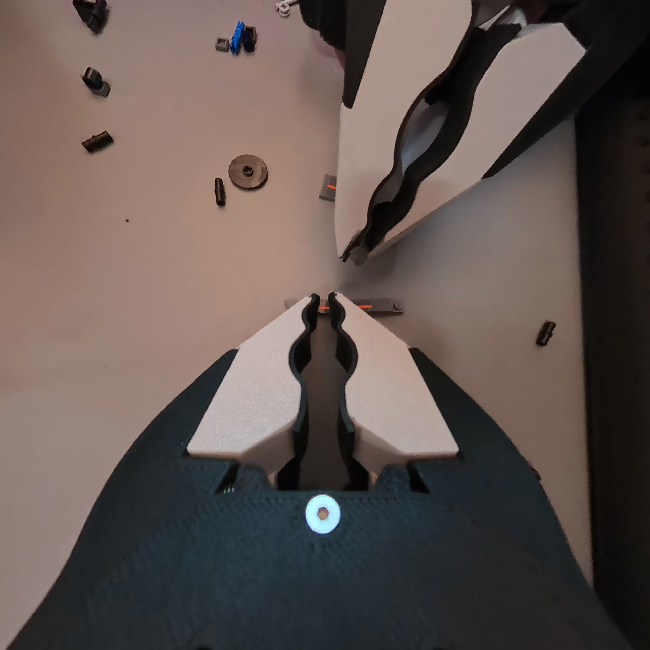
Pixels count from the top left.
**Question:** is the camera less than 27cm away from the point at <614, 369>
Reply YES or NO.
**Answer:** YES

**Question:** is the camera less than 34cm away from the point at <90, 16>
Reply YES or NO.
**Answer:** YES

**Question:** is the camera less than 9cm away from the point at <118, 520>
Reply YES or NO.
**Answer:** YES

**Question:** is the camera less than 22cm away from the point at <421, 185>
Reply YES or NO.
**Answer:** YES

**Question:** is the camera less than 8cm away from the point at <141, 230>
Reply YES or NO.
**Answer:** NO

**Question:** is the camera less than 6cm away from the point at <426, 213>
Reply YES or NO.
**Answer:** NO

